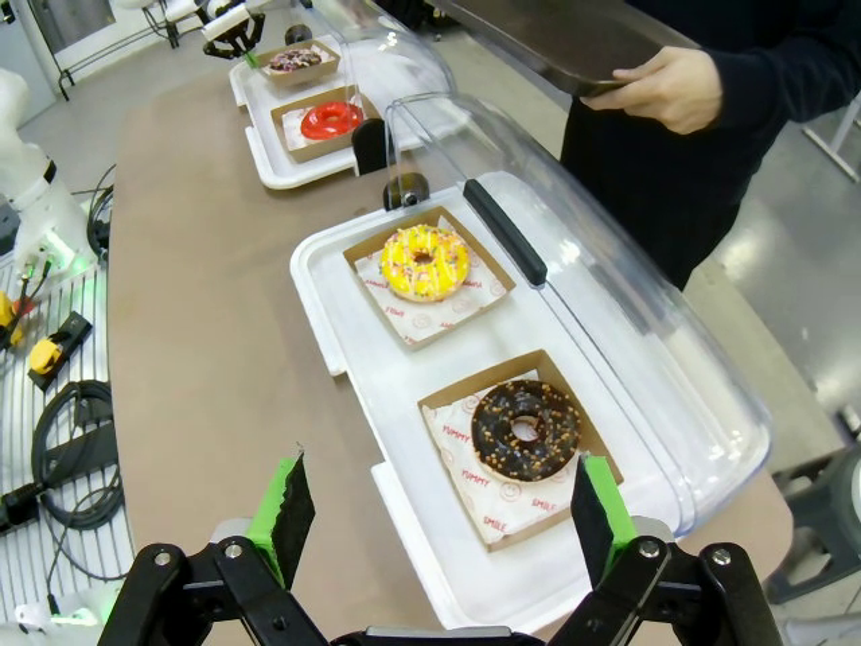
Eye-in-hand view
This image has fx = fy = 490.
> If the camera fired its flash, would the red-glazed donut at pixel (330, 120) catch more of that light than the chocolate donut at pixel (525, 400)?
a: no
b: yes
a
> If a vertical line swept across the image from right to left, which would it hit last: the red-glazed donut at pixel (330, 120) or the chocolate donut at pixel (525, 400)?
a: the red-glazed donut
b: the chocolate donut
a
> Which edge of the image, right or left, should be trimmed inward to remove the red-glazed donut at pixel (330, 120) while keeping the chocolate donut at pixel (525, 400)?
a: right
b: left
b
